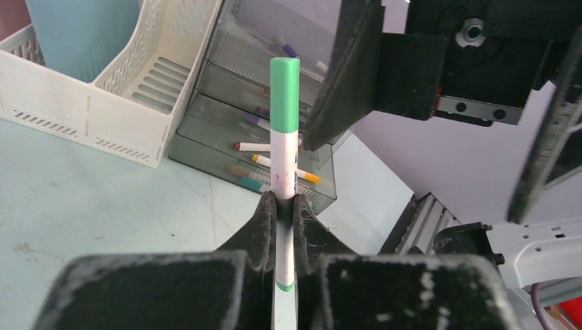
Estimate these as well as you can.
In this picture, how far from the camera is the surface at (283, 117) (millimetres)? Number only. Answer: 123
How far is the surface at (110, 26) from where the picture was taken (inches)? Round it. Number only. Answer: 16
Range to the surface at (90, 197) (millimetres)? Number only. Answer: 313
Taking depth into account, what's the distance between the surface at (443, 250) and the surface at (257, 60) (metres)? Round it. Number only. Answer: 0.35
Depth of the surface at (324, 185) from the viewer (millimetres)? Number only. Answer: 524
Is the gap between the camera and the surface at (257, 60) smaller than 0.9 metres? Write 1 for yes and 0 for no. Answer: 1
